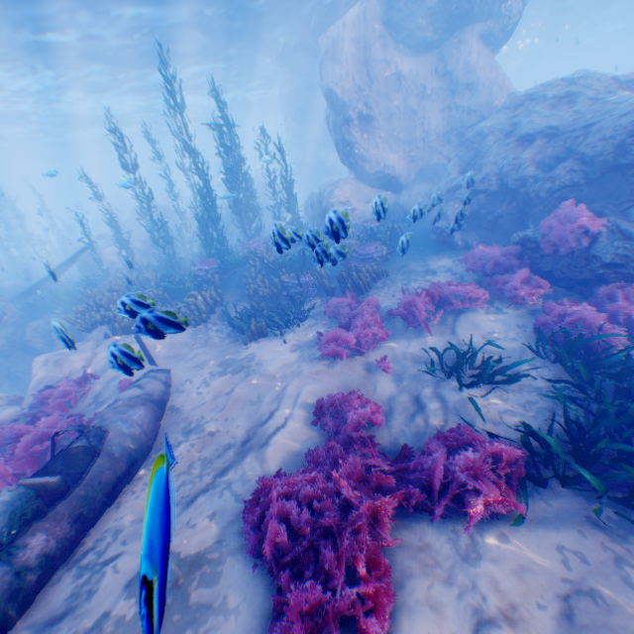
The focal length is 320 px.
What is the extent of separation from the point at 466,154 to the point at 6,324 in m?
21.7

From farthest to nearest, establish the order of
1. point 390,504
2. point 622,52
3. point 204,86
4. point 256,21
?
point 622,52, point 204,86, point 256,21, point 390,504

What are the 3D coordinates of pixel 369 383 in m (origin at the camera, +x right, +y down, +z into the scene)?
(1.09, 1.40, 6.65)

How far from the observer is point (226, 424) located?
6328 millimetres

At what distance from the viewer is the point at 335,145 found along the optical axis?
16.2 metres

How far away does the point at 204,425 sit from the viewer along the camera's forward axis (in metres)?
6.40

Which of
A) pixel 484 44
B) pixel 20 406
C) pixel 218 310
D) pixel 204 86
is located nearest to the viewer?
pixel 20 406

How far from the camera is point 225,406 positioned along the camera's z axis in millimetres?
6820

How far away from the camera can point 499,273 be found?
832cm

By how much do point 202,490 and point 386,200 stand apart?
14.0m

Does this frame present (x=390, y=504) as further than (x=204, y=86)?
No

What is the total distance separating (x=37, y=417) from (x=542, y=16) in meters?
44.7

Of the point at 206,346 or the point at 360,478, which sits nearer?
the point at 360,478

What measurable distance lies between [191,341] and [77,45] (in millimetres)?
20585

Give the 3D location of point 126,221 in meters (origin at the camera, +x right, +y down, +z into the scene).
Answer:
(-18.24, -9.15, 30.33)

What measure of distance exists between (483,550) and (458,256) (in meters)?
8.47

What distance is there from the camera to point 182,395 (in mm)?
7395

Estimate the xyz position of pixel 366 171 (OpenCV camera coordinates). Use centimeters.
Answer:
(236, -697, 1523)

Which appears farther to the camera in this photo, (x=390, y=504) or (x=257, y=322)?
(x=257, y=322)

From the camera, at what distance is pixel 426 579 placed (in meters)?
3.24

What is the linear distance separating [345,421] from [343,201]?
12.2 m

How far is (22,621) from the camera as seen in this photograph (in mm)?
3277

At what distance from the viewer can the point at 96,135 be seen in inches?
1608
